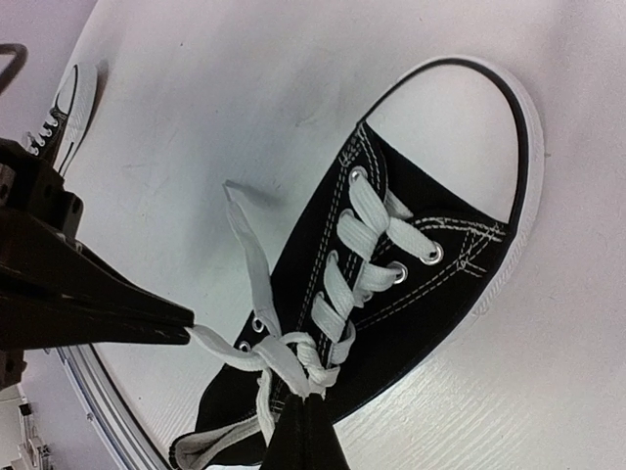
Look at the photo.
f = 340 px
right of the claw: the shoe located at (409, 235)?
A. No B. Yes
B

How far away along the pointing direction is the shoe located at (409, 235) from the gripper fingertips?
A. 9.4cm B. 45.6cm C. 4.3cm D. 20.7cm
C

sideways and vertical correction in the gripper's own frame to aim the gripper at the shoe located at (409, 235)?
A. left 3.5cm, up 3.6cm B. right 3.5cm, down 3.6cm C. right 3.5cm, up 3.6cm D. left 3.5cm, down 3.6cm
C

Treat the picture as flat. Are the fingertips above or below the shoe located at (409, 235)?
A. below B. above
A

